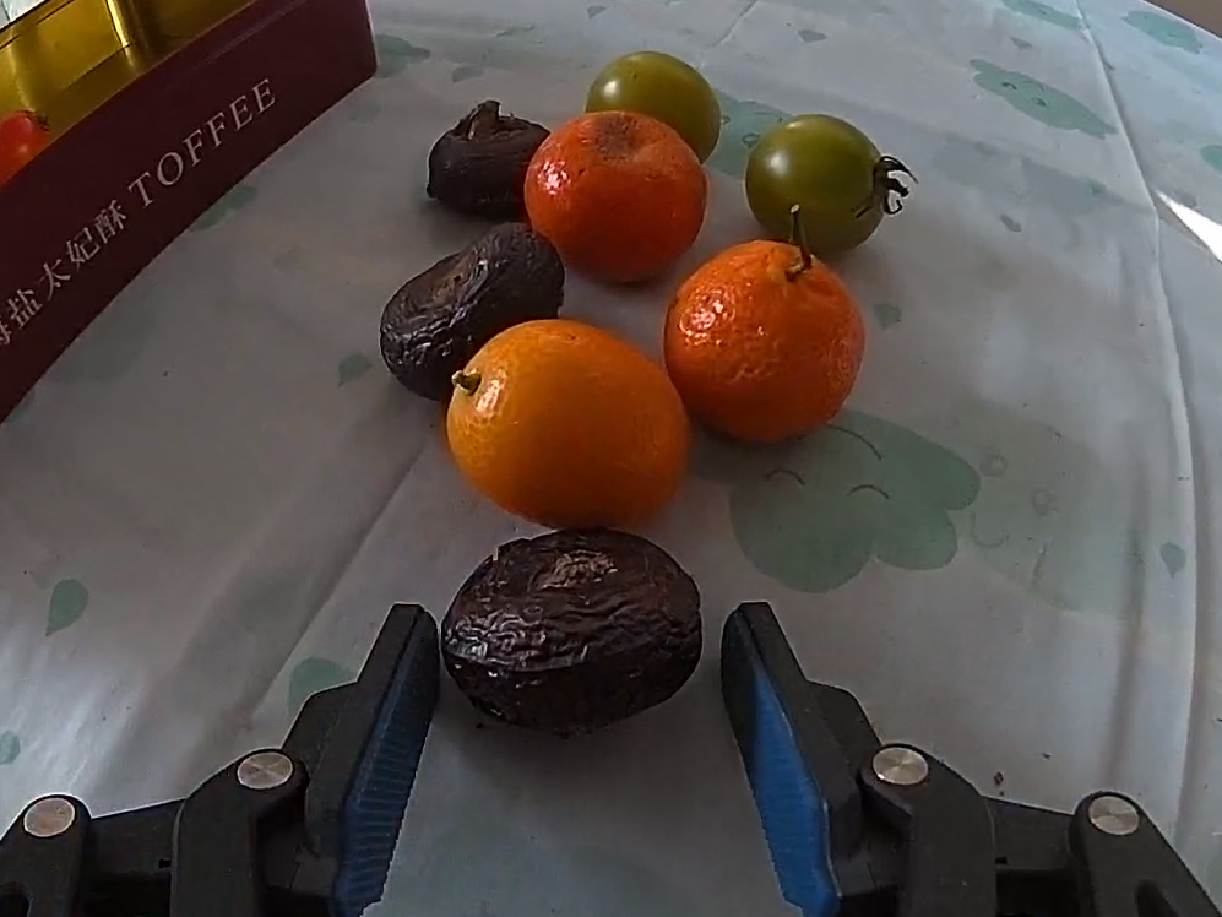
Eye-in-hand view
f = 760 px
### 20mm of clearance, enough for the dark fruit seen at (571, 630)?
no

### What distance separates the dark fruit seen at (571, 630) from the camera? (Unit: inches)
approximately 4in

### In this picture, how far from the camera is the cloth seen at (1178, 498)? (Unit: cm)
approximately 14cm

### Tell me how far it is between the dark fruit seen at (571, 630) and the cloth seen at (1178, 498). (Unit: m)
approximately 0.15m

